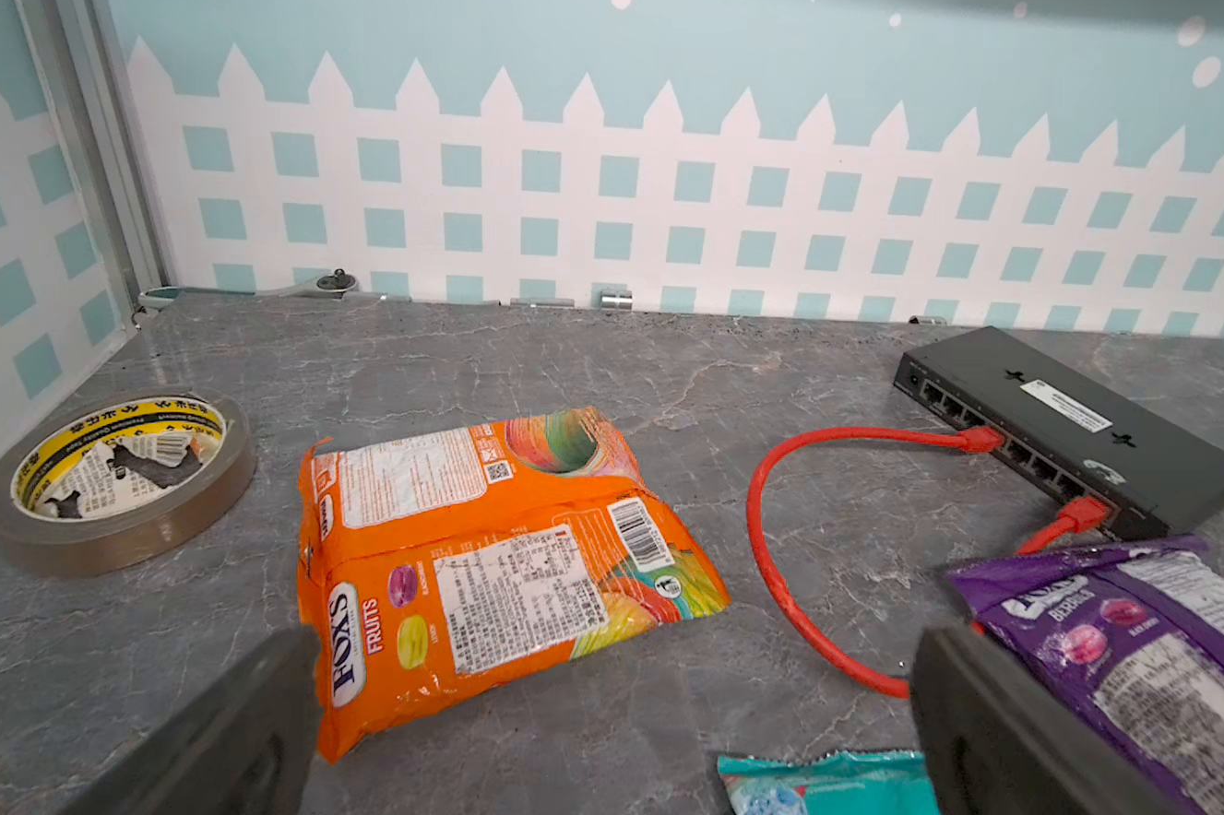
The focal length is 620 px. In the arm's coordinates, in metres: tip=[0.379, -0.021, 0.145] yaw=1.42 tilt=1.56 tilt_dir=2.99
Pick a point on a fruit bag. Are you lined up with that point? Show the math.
Fruit bag: pixel (492, 549)
Spot straight below the gripper: below the image
Gap right in the image ~ -0.041 m
Gap up in the image ~ 0.131 m
Image right, in the arm's axes = (cos(yaw), sin(yaw)) = (cos(1.42), sin(1.42)) = (0.150, 0.989)
Image up, in the arm's axes = (-sin(yaw), cos(yaw)) = (-0.989, 0.150)
Move = gap right * image right + gap up * image up = -0.041 * (0.150, 0.989) + 0.131 * (-0.989, 0.150) = (-0.136, -0.021) m
Target = tip + move = (0.379, -0.021) + (-0.136, -0.021) = (0.243, -0.042) m
Length of the move = sqrt((-0.136)**2 + (-0.021)**2) = 0.138 m
Lined up (within 0.02 m)? 0.138 >= 0.02, so no
